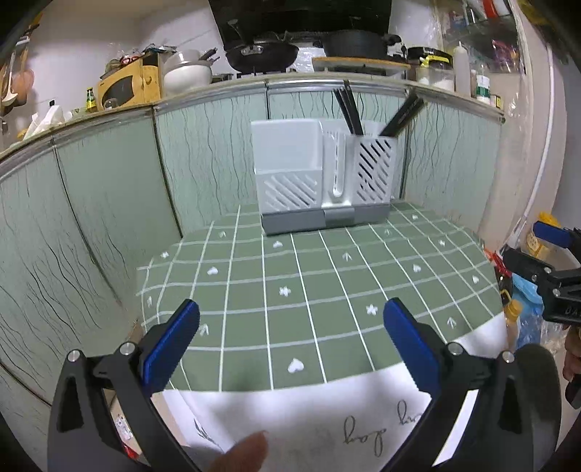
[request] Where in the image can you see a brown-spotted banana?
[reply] I don't see any brown-spotted banana in this image.
